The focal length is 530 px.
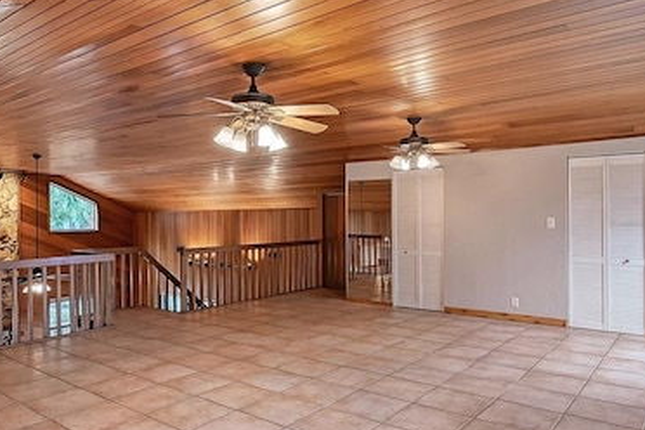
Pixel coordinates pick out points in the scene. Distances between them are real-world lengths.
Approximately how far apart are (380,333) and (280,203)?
469 cm

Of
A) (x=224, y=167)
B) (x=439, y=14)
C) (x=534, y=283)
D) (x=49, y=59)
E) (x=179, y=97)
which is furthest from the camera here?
(x=224, y=167)

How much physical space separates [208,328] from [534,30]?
4564 millimetres

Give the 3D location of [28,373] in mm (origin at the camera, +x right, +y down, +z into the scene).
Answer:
(-2427, 1305, 4180)

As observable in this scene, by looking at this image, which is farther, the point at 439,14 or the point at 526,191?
the point at 526,191

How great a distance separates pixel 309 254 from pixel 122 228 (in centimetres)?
462

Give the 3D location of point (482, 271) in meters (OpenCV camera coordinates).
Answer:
(2.01, 0.71, 6.89)

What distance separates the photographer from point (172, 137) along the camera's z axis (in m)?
5.80

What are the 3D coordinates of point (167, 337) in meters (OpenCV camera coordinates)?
(-1.67, 1.30, 5.53)

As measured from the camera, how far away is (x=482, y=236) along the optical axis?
22.5 feet

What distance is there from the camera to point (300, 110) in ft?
10.3

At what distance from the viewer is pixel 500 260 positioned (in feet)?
22.2

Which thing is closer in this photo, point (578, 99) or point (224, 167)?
point (578, 99)

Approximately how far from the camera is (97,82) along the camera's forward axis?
3.61 m

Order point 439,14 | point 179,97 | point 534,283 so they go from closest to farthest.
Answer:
point 439,14 → point 179,97 → point 534,283

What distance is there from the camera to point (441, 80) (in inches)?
148

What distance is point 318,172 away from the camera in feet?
27.0

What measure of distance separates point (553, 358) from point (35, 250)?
8.68m

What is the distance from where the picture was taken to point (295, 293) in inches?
341

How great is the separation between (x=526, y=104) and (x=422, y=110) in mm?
846

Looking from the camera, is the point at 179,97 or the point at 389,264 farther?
the point at 389,264

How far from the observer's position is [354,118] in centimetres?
498

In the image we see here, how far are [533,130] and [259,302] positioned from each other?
433cm
